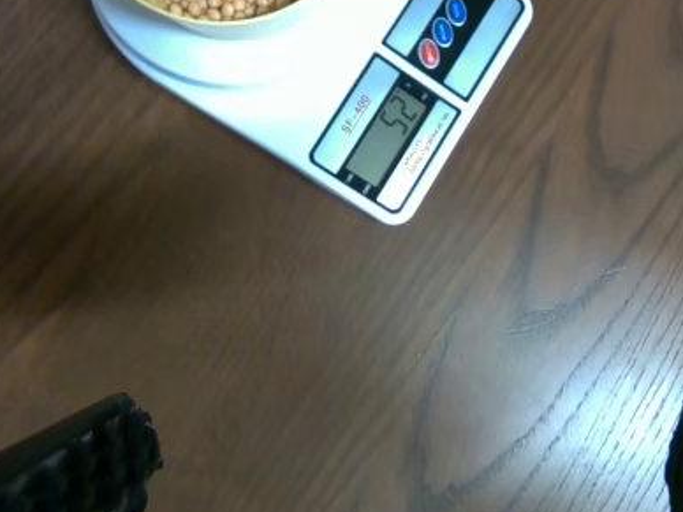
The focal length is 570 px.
<question>You're trying to reach the scale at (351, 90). Move left or right?
a) right
b) left</question>
<answer>b</answer>
<question>Looking at the wrist camera feed, what's the up/down separation between the scale and the gripper's pointing line, in meters?</question>
<answer>up 0.008 m</answer>
<question>What's the forward offset of the scale from the fingertips along the tool axis?
a) 0.158 m
b) 0.230 m</question>
<answer>b</answer>
